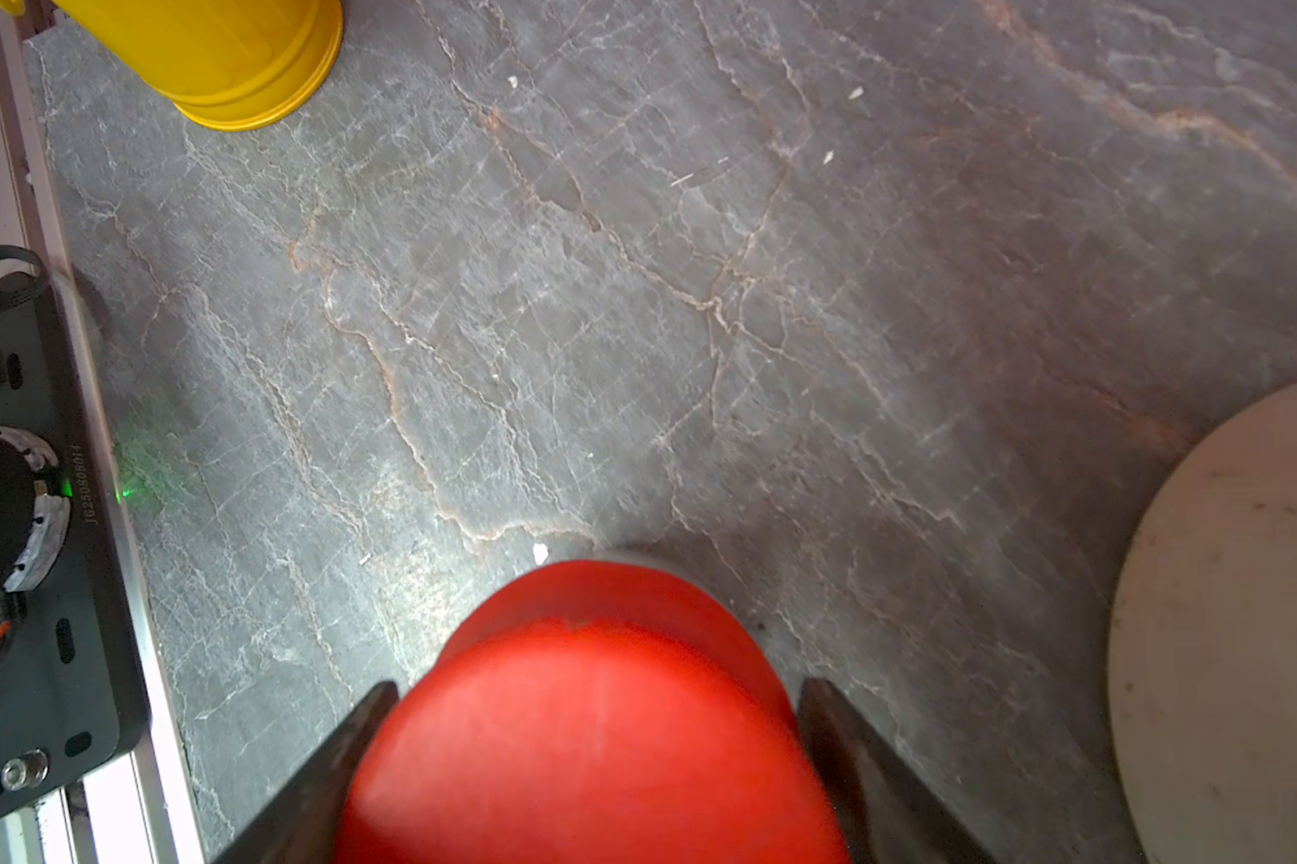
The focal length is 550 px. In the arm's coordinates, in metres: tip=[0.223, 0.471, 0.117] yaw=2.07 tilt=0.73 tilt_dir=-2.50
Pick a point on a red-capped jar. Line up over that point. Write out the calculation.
Red-capped jar: pixel (585, 782)
Going straight down, the gripper lands at: (596, 720)
Offset right in the picture ≈ 0.003 m
Offset up in the picture ≈ 0.001 m
Picture right, in the arm's axes = (cos(yaw), sin(yaw)) = (cos(2.07), sin(2.07)) = (-0.479, 0.878)
Picture up, in the arm's axes = (-sin(yaw), cos(yaw)) = (-0.878, -0.479)
Move = offset right × picture right + offset up × picture up = 0.003 × (-0.479, 0.878) + 0.001 × (-0.878, -0.479) = (-0.002, 0.002) m
New position = tip + move = (0.223, 0.471) + (-0.002, 0.002) = (0.221, 0.473) m
Length of the move = √((-0.002)² + 0.002²) = 0.003 m
Lined up before the move (within 0.02 m)? 0.003 < 0.02, so yes
